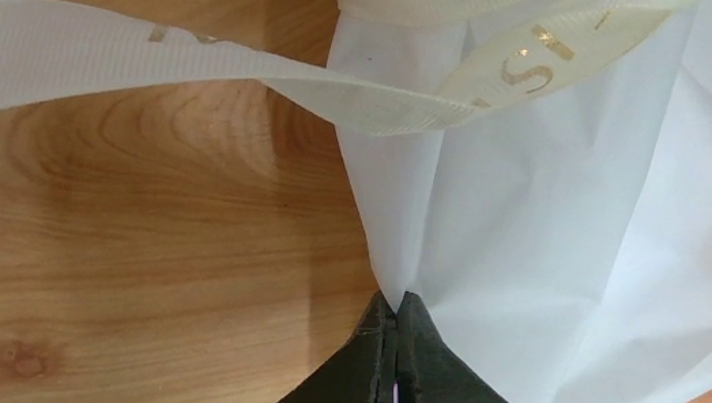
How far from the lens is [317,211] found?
15.0cm

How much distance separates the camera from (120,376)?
14.2cm

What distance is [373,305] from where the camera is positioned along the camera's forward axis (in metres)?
0.132

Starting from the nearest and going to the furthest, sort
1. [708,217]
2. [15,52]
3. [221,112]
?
[15,52] < [221,112] < [708,217]

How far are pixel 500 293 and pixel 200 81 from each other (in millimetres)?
92

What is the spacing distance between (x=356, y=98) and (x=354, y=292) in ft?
0.200

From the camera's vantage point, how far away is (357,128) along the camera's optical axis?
128 millimetres

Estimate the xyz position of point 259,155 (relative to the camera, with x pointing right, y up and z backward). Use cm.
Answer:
(-2.2, 1.0, -13.9)

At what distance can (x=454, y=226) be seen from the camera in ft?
0.459

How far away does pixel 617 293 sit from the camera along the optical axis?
0.203 m

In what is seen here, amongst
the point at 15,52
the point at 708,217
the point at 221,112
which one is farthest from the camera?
the point at 708,217

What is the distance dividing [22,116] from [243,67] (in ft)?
0.139

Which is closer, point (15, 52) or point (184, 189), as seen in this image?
point (15, 52)

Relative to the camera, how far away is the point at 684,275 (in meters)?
0.218

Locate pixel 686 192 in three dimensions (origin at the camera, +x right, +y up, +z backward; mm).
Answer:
(118, 3, -201)

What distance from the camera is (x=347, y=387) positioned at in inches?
3.35

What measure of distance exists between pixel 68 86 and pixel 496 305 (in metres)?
0.114

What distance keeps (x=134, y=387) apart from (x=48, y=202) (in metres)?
0.051

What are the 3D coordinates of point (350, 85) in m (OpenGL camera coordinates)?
(-0.001, 0.024, -0.123)

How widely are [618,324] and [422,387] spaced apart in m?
0.155

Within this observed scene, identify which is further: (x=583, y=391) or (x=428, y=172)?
(x=583, y=391)

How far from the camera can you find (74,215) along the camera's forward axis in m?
0.126

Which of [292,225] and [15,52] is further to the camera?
[292,225]
